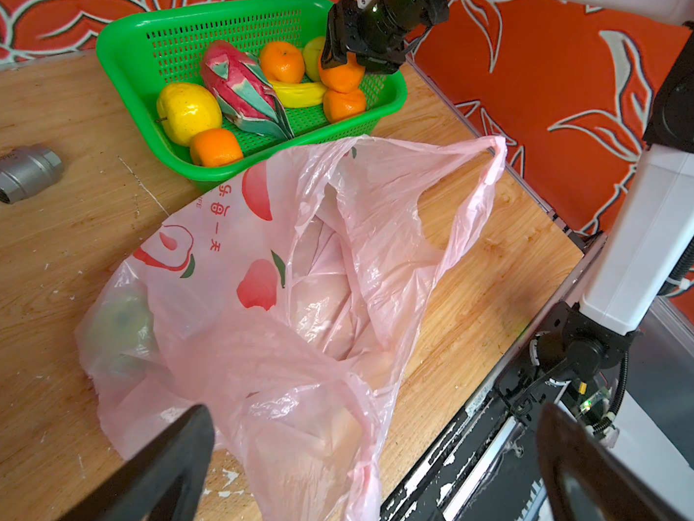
left or right: which way must the green basket seen at (150, 47) shift to be centred horizontally in the frame?
Answer: right
I need the green basket seen at (150, 47) at the pale pink plastic bag seen at (311, 322). Do I move it left or right in the picture?
Answer: right
Is the 2 inches finger gap too small to fit the dragon fruit seen at (235, 80)?
Answer: yes
Picture the camera frozen in place: which way must the dragon fruit seen at (235, 80) move to reach the horizontal centre of the image?
Answer: right
Taking the banana seen at (297, 94) as the fixed target, in which direction, right or left, must the green basket seen at (150, 47) travel within the frame?
Answer: right
